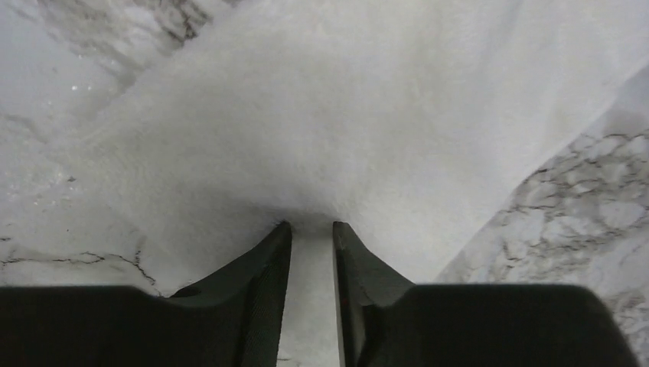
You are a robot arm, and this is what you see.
far object point (426, 148) vs point (30, 98) = point (426, 148)
point (613, 144) distance from viewpoint = 24.6 centimeters
point (74, 50) z-depth = 10.6 centimeters
estimated depth of point (484, 155) = 18.3 centimeters
distance camera to point (429, 146) = 16.7 centimeters
point (494, 111) camera range = 17.4 centimeters
true distance point (74, 50) to point (494, 111) = 18.3 centimeters
